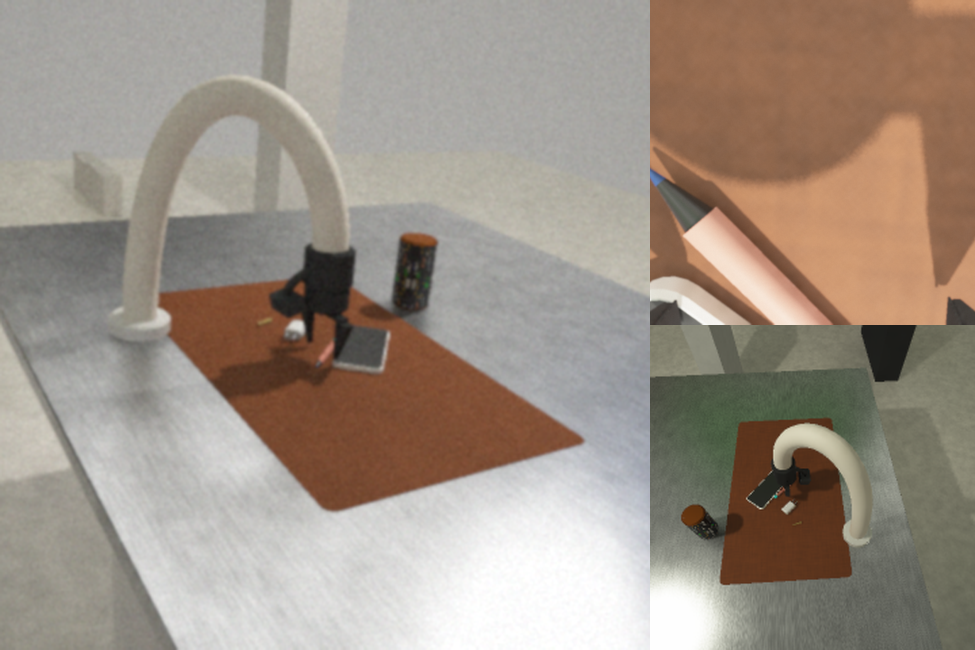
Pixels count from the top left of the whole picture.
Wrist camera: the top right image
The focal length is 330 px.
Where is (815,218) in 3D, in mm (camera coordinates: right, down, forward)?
(1, 14, 82)

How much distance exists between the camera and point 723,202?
0.084m

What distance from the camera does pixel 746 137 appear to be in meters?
0.079

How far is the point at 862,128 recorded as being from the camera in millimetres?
74

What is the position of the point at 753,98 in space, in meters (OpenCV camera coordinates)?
(-0.013, -0.014, 0.076)

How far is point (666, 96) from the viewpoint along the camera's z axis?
3.12 inches

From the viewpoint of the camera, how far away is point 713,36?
0.243 feet

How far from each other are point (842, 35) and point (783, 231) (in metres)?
0.048

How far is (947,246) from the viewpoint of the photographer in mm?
78

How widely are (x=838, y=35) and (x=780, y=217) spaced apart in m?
0.045

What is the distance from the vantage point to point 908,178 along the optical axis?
0.075 meters

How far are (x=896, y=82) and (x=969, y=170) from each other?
1.04 inches

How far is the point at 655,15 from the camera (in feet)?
0.245

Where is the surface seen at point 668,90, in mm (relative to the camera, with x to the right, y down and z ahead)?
(-32, -16, 79)

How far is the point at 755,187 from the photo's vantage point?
0.268 ft
